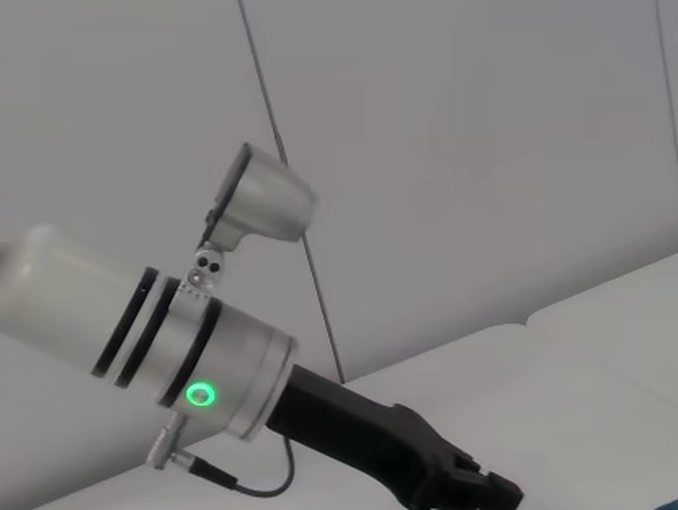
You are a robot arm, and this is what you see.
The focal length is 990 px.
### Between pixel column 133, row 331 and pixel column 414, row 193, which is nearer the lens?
pixel column 133, row 331

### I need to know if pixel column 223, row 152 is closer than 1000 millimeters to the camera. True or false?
true

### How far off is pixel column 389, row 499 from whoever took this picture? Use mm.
~695 millimeters

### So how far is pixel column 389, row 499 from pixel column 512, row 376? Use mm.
~181 millimeters

